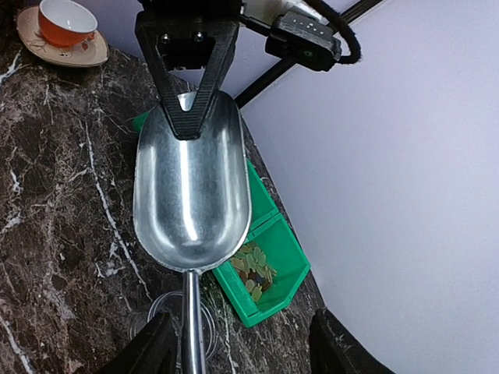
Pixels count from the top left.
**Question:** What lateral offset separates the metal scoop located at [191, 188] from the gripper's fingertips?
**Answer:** Approximately 3.1 cm to the left.

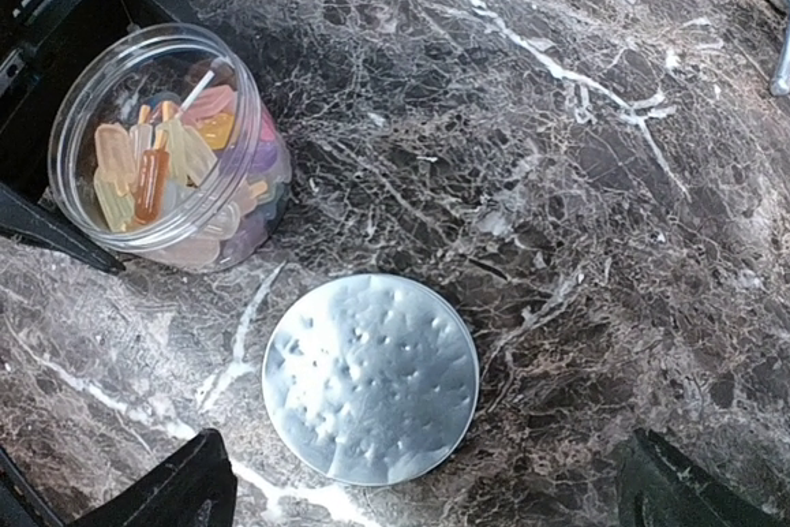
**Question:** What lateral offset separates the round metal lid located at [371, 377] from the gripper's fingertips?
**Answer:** Approximately 2.0 cm to the left.

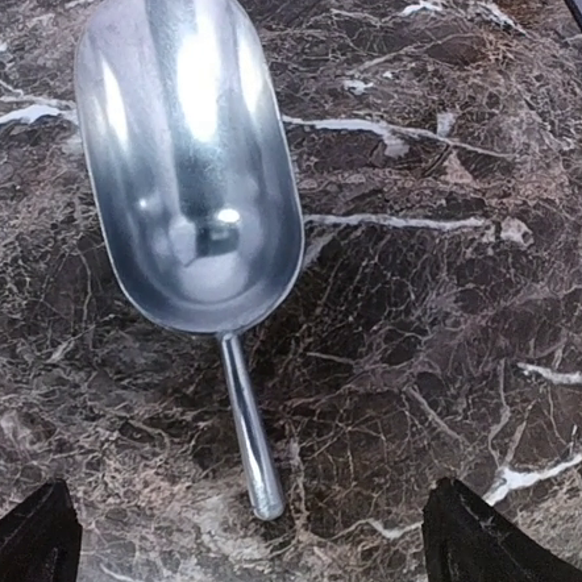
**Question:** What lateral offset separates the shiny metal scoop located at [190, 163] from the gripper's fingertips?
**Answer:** Approximately 1.7 cm to the left.

